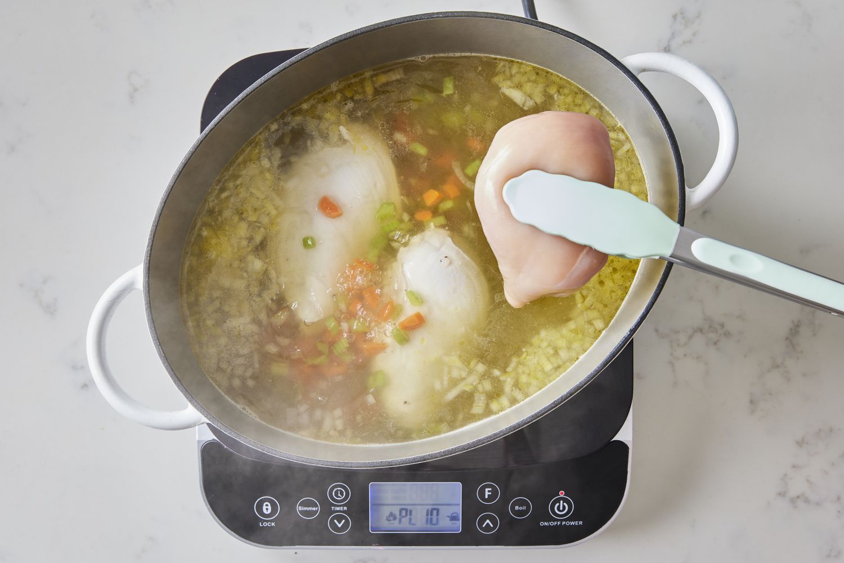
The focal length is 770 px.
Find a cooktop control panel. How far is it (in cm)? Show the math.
Position in the image: (413, 500)
Endpoints: (207, 500), (622, 497)
Size in the image = sqrt((622 - 207)**2 + (500 - 497)**2) = 415 px
Physical size ~ 26.6 cm
Depth = focal length * physical size / size in the image = 770 * 26.6 / 415 = 49.4 cm
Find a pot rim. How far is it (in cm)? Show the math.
Position in the image: (506, 429)
Endpoints: (176, 387), (658, 104)
Size in the image = sqrt((658 - 176)**2 + (387 - 104)**2) = 559 px
Physical size ~ 31.6 cm
Depth = focal length * physical size / size in the image = 770 * 31.6 / 559 = 43.5 cm
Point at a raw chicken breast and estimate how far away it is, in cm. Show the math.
Position in the image: (440, 326)
Endpoints: (402, 424), (447, 232)
Size in the image = sqrt((447 - 402)**2 + (424 - 232)**2) = 197 px
Physical size ~ 12.6 cm
Depth = focal length * physical size / size in the image = 770 * 12.6 / 197 = 49.2 cm
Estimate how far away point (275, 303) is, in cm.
49.0
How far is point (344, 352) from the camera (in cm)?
48.9
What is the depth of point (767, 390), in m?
0.532
